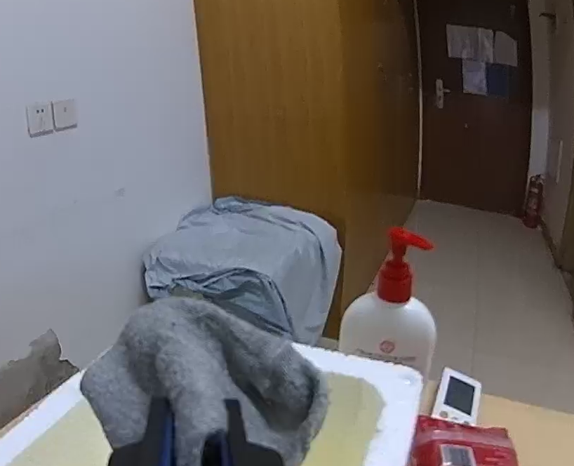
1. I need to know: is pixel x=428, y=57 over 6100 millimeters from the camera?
No
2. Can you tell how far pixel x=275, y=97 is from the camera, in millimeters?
About 1581 millimeters from the camera.
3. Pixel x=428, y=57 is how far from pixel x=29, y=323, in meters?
About 3.70 meters, straight-line.
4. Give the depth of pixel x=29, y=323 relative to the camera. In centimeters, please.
The camera is 103 centimeters from pixel x=29, y=323.
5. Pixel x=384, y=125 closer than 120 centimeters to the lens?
No
